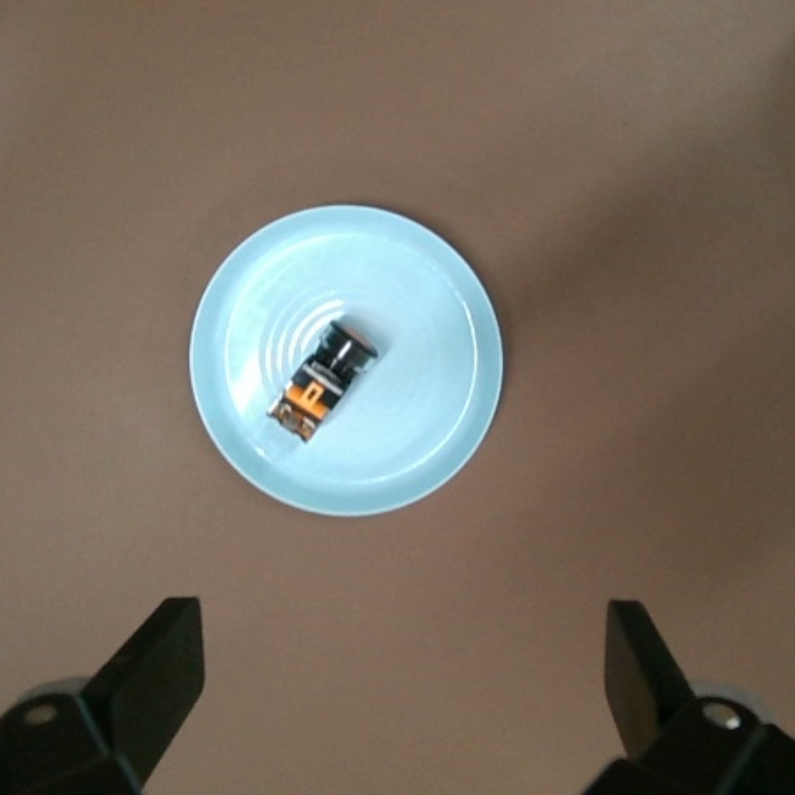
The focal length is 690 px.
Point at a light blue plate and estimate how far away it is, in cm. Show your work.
Pixel: (413, 418)
Edges: (190, 360), (501, 360)
Span in pixels = 501 − 190 = 311 px
Actual span ≈ 18.5 cm
Distance from the camera = focal length × actual span / span in pixels = 690 × 18.5 / 311 = 41.0 cm
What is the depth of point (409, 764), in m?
0.468
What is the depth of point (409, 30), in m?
0.399
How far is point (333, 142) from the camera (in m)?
0.407
